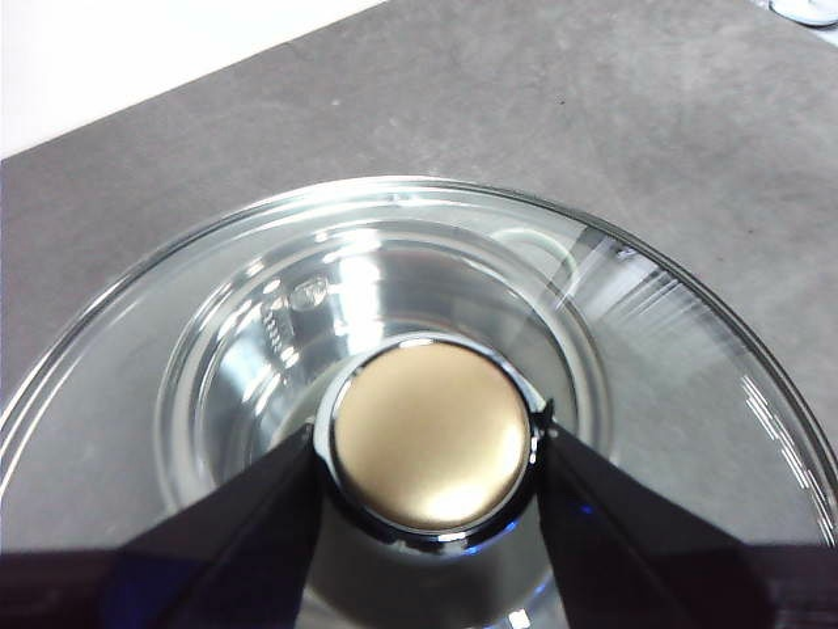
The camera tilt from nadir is 34 degrees.
